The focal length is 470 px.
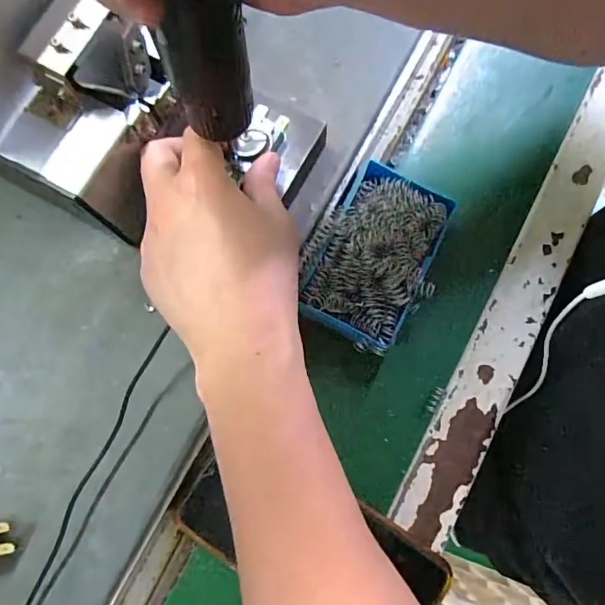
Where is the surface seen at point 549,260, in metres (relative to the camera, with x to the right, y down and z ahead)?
(0.176, -0.030, 0.334)

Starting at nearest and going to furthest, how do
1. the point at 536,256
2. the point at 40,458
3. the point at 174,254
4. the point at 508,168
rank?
the point at 174,254
the point at 40,458
the point at 536,256
the point at 508,168

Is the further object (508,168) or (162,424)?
(508,168)

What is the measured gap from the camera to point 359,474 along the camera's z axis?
31.3 cm

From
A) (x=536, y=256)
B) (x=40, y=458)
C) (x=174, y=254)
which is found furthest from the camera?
(x=536, y=256)

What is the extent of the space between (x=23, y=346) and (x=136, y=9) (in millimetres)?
237

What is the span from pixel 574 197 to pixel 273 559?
1.052 feet

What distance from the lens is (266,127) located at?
28.7 cm

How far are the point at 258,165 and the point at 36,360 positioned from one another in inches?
7.32

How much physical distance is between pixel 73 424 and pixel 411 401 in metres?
0.217

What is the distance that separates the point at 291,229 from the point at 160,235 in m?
0.064

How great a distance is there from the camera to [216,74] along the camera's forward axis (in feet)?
0.630

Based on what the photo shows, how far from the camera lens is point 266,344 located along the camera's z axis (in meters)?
0.205

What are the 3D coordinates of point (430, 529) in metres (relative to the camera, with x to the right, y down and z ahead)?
(0.082, 0.146, 0.301)

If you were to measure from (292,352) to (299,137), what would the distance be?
0.154 metres

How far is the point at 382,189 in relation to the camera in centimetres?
32.1

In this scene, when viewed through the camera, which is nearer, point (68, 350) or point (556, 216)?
point (68, 350)

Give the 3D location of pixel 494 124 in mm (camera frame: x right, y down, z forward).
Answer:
(148, -138, 362)

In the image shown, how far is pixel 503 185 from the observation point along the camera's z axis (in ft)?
1.216

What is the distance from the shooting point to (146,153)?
24.6cm

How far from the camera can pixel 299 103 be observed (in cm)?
32.7

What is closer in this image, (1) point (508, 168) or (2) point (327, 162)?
(2) point (327, 162)

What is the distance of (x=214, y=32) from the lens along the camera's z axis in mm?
177
